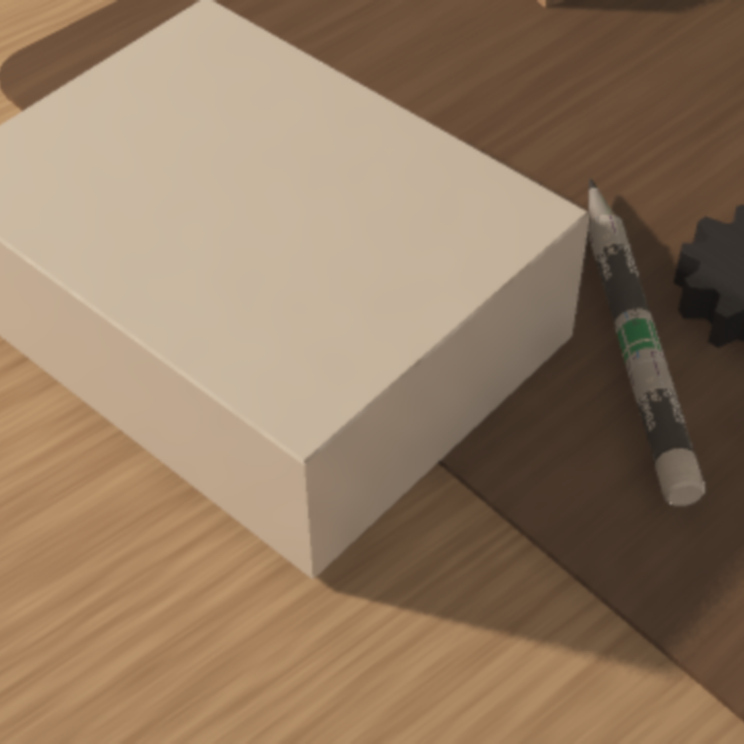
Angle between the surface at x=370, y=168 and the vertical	90 deg
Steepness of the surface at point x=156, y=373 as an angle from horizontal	90 deg
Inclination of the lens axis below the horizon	50 deg
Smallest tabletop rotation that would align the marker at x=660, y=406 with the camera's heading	5 deg
